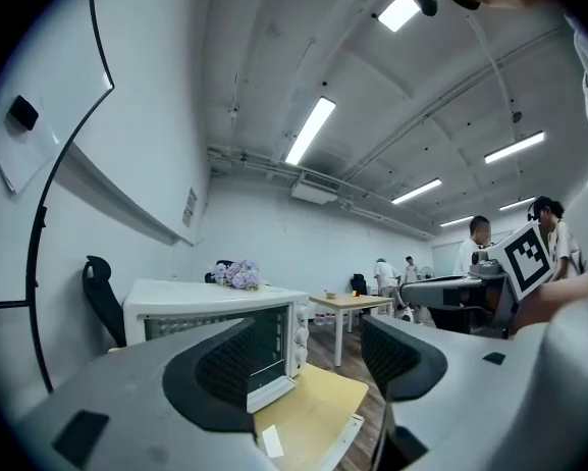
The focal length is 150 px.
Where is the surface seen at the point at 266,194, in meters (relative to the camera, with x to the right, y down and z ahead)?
(-0.621, -0.928, 3.401)

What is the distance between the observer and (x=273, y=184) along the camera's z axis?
11.514 feet

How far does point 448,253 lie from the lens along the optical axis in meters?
4.189

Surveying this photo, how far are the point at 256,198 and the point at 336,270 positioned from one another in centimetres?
249.4

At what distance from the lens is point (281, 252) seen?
3216 millimetres

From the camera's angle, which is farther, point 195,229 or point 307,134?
point 195,229

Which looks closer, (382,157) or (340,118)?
(340,118)

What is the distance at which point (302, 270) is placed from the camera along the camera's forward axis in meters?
3.266

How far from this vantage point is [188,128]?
145.0cm

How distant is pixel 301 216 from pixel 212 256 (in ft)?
6.768

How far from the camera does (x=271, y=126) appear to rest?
2198mm

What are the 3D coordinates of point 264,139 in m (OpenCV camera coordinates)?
(-0.532, -1.674, 2.446)

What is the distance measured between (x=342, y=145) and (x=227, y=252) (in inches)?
117.44

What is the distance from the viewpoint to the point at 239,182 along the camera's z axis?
3.253 meters

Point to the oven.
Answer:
(223, 318)

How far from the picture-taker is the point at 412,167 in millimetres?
2895

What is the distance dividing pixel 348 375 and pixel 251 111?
11.571ft
